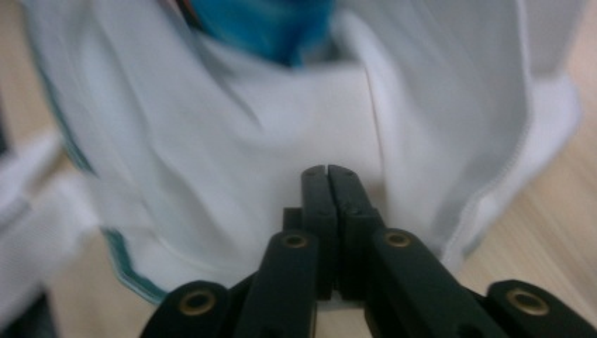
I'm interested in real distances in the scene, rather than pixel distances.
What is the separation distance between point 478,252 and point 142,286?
16.4 cm

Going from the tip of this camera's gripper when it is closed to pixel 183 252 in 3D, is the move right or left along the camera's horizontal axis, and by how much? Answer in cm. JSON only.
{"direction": "left", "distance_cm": 6.7}

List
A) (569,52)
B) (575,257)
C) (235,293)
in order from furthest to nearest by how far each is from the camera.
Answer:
1. (569,52)
2. (575,257)
3. (235,293)

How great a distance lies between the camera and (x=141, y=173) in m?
0.166

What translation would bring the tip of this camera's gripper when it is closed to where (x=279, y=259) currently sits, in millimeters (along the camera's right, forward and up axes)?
(-13, -48, -12)

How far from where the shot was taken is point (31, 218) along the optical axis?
16.7 centimetres

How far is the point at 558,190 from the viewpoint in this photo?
0.161 m

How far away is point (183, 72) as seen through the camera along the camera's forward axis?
0.165 m

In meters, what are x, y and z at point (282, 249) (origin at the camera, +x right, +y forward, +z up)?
(-0.003, 0.067, -0.018)

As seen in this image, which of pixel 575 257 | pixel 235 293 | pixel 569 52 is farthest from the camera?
pixel 569 52

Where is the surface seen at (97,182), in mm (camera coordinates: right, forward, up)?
(-112, 170, -7)

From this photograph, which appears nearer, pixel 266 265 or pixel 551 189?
pixel 266 265

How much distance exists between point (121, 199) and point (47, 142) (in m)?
0.066

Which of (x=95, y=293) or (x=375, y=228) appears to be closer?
(x=375, y=228)

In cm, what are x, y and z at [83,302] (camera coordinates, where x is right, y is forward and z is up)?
(-10.7, 15.2, -6.7)

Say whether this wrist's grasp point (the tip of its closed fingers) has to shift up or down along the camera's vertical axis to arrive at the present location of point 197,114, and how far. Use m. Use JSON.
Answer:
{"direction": "up", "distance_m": 0.035}

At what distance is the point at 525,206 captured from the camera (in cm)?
15.8

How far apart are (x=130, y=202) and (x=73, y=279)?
47 mm

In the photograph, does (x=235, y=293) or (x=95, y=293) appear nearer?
(x=235, y=293)

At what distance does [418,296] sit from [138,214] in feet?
0.504

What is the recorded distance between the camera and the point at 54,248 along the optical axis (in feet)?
0.531

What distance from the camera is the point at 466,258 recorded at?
0.475 ft

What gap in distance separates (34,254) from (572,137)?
0.986 ft

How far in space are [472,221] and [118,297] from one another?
0.581 ft

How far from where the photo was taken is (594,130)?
0.172 meters

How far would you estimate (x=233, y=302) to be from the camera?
2.32 inches

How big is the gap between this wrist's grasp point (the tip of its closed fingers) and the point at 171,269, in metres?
0.093
